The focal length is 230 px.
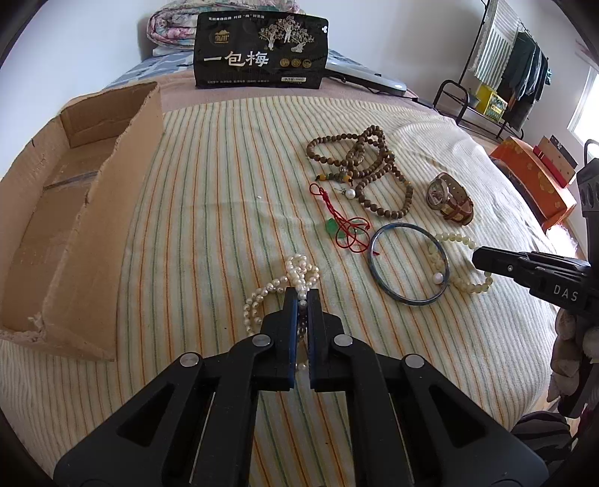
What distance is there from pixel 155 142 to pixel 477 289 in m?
0.326

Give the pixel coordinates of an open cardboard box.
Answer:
(75,224)

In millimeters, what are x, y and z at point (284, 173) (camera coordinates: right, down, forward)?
(-14, -54, 192)

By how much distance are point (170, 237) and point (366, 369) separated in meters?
0.139

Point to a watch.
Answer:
(451, 198)

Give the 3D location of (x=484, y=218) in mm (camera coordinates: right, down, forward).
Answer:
(225, -21, 216)

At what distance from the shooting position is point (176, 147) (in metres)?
0.199

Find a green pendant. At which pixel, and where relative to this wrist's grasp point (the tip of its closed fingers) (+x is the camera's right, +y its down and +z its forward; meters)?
(343, 224), offset (0.031, -0.043, 0.033)

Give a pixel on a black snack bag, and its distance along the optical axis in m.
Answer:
[261, 52], 0.298 m

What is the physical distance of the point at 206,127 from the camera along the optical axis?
0.227 m

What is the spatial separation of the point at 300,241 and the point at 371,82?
447 mm

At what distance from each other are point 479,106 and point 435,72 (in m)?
0.506

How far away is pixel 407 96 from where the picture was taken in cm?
46.6

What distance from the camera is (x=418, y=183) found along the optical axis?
0.224 meters

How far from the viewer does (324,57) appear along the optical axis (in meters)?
0.324

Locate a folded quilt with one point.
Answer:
(168, 26)

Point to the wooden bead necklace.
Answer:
(369, 175)

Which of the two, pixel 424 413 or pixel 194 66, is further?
pixel 194 66

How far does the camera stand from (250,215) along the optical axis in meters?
0.159

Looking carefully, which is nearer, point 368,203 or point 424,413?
point 424,413

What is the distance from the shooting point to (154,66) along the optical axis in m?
0.524

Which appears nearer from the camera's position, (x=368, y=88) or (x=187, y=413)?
(x=187, y=413)

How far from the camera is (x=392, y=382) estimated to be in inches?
2.40
